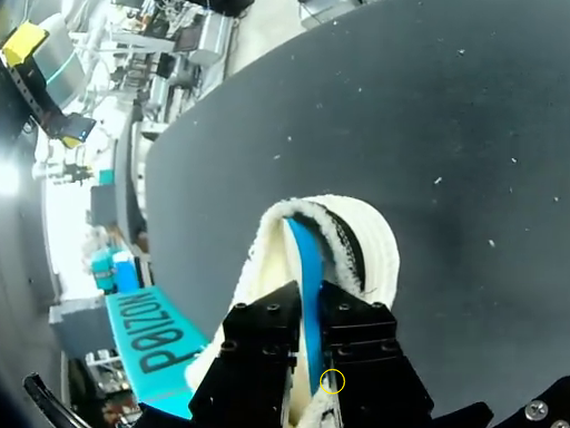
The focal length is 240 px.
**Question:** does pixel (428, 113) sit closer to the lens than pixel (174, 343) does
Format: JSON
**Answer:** {"result": true}

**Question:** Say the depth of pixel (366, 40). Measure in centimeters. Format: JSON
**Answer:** {"result_cm": 11.7}

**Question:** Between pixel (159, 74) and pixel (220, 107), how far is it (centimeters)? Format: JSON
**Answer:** {"result_cm": 221.5}

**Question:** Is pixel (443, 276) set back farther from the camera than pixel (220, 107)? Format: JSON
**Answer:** {"result": false}

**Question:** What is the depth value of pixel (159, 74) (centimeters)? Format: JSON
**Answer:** {"result_cm": 172.0}

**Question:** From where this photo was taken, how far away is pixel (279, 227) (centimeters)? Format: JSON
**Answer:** {"result_cm": 12.2}

